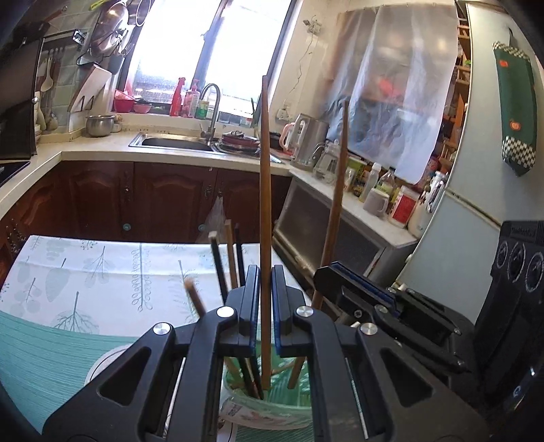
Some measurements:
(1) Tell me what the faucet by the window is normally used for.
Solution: It is used to supply running water to the sink.
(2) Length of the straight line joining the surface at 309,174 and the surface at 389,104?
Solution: 27.4in
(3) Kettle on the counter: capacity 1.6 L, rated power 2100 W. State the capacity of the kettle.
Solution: The kettle has a capacity of 1.6 L.
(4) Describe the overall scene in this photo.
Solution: A black robotic gripper reaches over a table in a kitchen, around a pale green ribbed container holding several thin sticks. Behind it are dark wooden cabinets, a light countertop with a sink, and a bright window. Assorted bottles, pots and utensils sit around the counter.
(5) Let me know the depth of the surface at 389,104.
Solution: 39.1in
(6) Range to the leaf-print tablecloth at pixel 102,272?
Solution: 12.0in
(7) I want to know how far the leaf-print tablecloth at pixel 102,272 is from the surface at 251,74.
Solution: 68.5in
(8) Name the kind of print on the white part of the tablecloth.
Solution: Bare, branching tree-like shapes
